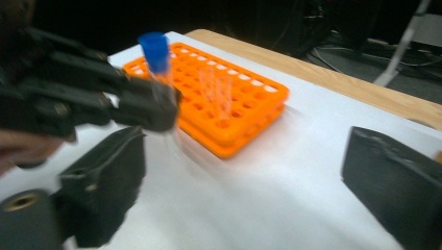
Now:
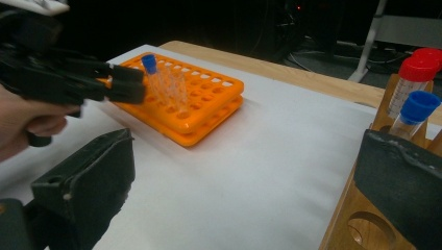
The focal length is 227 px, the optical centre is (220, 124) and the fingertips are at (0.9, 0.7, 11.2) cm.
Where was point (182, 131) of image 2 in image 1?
[221, 142]
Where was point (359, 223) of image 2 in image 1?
out of view
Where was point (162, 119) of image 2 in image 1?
[196, 123]
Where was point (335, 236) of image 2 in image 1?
out of view
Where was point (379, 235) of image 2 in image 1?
out of view
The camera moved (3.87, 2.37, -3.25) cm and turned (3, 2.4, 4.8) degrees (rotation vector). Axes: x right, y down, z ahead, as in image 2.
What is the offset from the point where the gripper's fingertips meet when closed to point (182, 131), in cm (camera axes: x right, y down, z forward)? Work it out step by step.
Same point in image 1: (221, 142)
Lens distortion: small
Without the rotation = (221, 142) rotated by (-3, -2.4, -4.8) degrees = (213, 154)
Disparity in x = 213 - 182 = 31 px
Pixels from centre = 213 - 220 = -7 px
Depth = (focal length * move right - pixels from centre * move ahead) / disparity = (227 * 3.87 - (-7) * (-3.25)) / 31 = (878.49 - 22.75) / 31 = 855.74 / 31 = 27.6 cm
Right of the camera = (x - centre x) * depth / focal length = (182 - 220) * 27.6 / 227 = -4.6 cm
Down from the camera = (y - centre y) * depth / focal length = (131 - 124) * 27.6 / 227 = 0.9 cm
Offset = (right, down, depth) - fingertips = (-4.6, 0.9, 27.6) - (0.9, 0.7, 11.2) = (-5.5, 0.2, 16.4) cm
Is that point where the fingertips would close? no
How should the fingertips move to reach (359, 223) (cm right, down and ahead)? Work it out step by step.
Same point in image 1: out of view, so can't triangulate
Depth ≈ 12.8 cm
Right of the camera = (x - centre x) * depth / focal length = (359 - 220) * 12.8 / 227 = 7.8 cm
Down from the camera = (y - centre y) * depth / focal length = (223 - 124) * 12.8 / 227 = 5.6 cm
Offset = (right, down, depth) - fingertips = (7.8, 5.6, 12.8) - (0.9, 0.7, 11.2) = (6.9, 4.9, 1.6) cm
Is that point where the fingertips would close? no
